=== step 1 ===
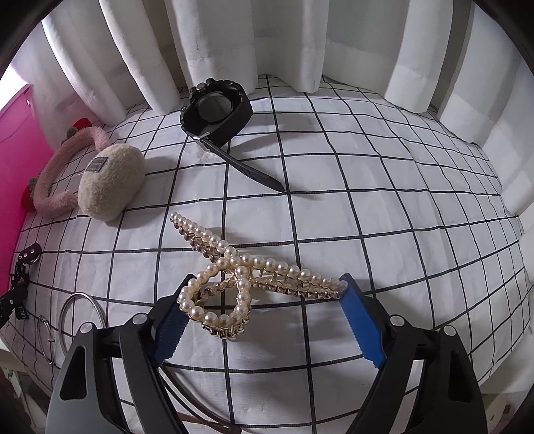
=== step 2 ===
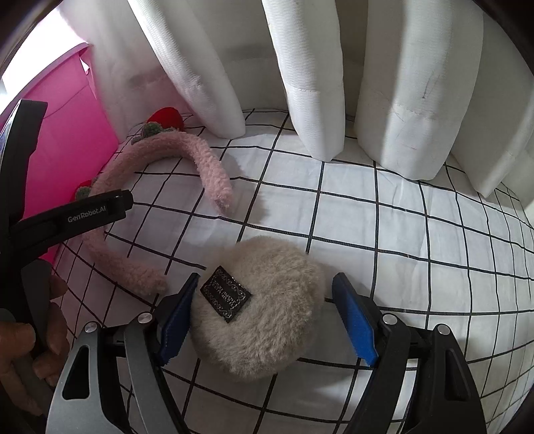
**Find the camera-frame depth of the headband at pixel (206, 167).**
6.0 inches.

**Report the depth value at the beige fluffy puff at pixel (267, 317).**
3.4 inches.

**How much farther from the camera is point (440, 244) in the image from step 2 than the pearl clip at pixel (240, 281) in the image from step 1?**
1.3 inches.

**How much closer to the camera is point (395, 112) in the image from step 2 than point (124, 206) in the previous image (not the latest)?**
1.4 inches.

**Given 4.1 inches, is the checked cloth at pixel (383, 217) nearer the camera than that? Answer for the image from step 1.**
No.

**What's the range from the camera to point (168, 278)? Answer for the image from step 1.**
5.0 inches.

